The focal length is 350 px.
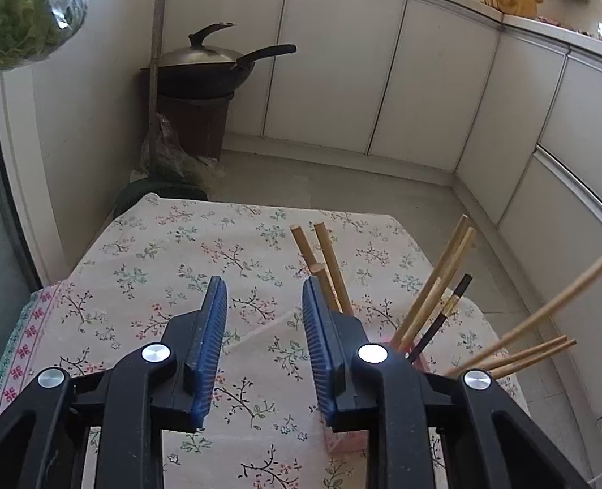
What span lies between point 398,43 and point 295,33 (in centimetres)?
35.3

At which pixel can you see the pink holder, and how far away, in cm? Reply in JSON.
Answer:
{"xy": [347, 441], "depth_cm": 27.5}

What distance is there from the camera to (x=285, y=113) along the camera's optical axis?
116.5 cm

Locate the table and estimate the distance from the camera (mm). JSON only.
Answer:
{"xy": [132, 286], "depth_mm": 393}

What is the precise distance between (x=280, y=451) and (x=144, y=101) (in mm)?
1024

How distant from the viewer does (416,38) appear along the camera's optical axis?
0.993 m

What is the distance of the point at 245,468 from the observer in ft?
0.881

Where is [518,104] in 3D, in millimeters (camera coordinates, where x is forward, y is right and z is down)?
(926, 738, -431)

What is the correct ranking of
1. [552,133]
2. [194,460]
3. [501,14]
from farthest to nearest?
[501,14] → [552,133] → [194,460]

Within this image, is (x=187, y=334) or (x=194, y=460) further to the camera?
(x=194, y=460)

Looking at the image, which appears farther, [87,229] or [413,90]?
[413,90]

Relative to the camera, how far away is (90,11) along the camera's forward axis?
0.483 m

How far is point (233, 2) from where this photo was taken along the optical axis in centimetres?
89.3

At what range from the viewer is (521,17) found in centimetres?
81.1

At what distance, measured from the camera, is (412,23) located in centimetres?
95.8

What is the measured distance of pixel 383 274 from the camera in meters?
0.501

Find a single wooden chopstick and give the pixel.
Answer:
[572,291]

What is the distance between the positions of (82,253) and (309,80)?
88.7cm

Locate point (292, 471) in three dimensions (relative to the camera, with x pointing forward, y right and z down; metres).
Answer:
(0.275, -0.002, 0.212)

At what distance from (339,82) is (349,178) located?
363 mm
